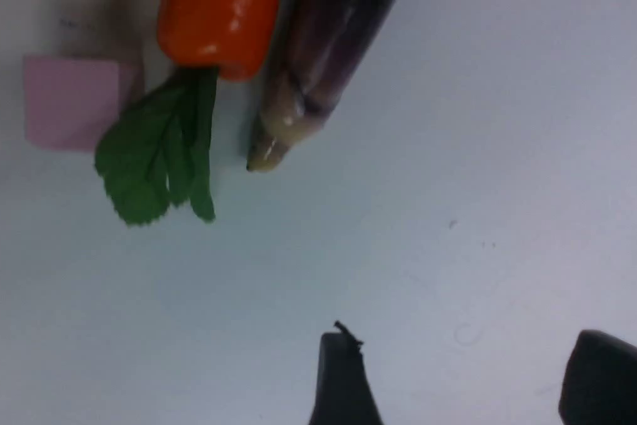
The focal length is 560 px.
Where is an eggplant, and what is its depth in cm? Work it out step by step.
Pixel: (333, 29)
Edges: (280, 63), (341, 96)
Size in the image = sqrt((341 - 280)**2 + (96 - 63)**2) = 69 px
Real size ~ 2.5 cm
Distance = focal length * real size / size in the image = 560 * 2.5 / 69 = 20.3 cm
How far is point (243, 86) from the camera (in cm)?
23.2
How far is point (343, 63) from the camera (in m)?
0.20
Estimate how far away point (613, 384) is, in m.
0.10
